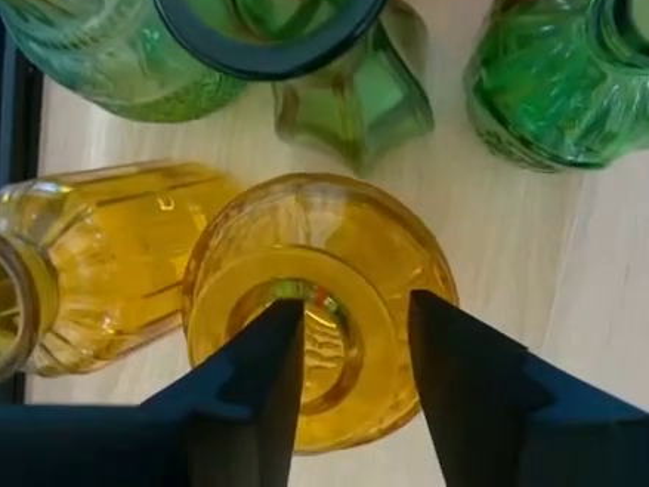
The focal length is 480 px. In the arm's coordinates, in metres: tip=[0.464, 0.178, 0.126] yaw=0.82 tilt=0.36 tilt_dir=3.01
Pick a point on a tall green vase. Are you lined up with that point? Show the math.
Tall green vase: pixel (606, 48)
Going straight down, the gripper lands at: (354, 309)
Gap right in the picture ≈ 0.057 m
Gap up in the picture ≈ 0.060 m
Picture right, in the arm's axes = (cos(yaw), sin(yaw)) = (cos(0.82), sin(0.82)) = (0.682, 0.731)
Picture up, in the arm's axes = (-sin(yaw), cos(yaw)) = (-0.731, 0.682)
Move = gap right × picture right + gap up × picture up = 0.057 × (0.682, 0.731) + 0.060 × (-0.731, 0.682) = (-0.005, 0.083) m
Target = tip + move = (0.464, 0.178) + (-0.005, 0.083) = (0.459, 0.261) m
Length of the move = √((-0.005)² + 0.083²) = 0.083 m
Lined up (within 0.02 m)? 0.083 ≥ 0.02, so no
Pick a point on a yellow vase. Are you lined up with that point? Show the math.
Yellow vase: pixel (37, 286)
Going straight down, the gripper lands at: (354, 309)
Gap right in the picture ≈ -0.067 m
Gap up in the picture ≈ 0.006 m
Picture right, in the arm's axes = (cos(yaw), sin(yaw)) = (cos(0.82), sin(0.82)) = (0.682, 0.731)
Picture up, in the arm's axes = (-sin(yaw), cos(yaw)) = (-0.731, 0.682)
Move = gap right × picture right + gap up × picture up = -0.067 × (0.682, 0.731) + 0.006 × (-0.731, 0.682) = (-0.050, -0.045) m
Target = tip + move = (0.464, 0.178) + (-0.050, -0.045) = (0.414, 0.133) m
Length of the move = √((-0.050)² + (-0.045)²) = 0.067 m
Lined up (within 0.02 m)? 0.067 ≥ 0.02, so no
